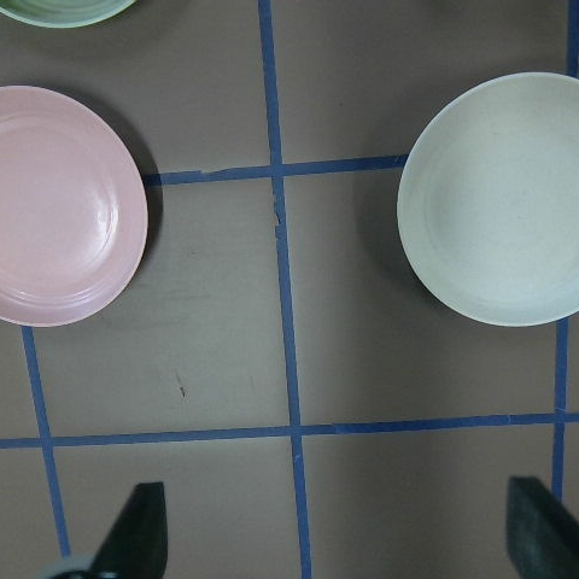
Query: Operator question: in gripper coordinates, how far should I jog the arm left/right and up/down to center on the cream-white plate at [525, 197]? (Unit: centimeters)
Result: Right 18 centimeters and up 10 centimeters.
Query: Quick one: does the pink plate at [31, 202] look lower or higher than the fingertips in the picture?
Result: Higher.
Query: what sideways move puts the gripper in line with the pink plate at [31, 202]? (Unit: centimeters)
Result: Left 24 centimeters.
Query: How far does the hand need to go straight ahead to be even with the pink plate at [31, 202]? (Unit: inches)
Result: 13 inches.
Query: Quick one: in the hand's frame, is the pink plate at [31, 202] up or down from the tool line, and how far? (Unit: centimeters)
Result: Up 10 centimeters.
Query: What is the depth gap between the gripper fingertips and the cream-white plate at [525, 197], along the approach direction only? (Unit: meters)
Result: 0.31 meters.
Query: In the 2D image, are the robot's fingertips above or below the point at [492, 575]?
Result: Above.
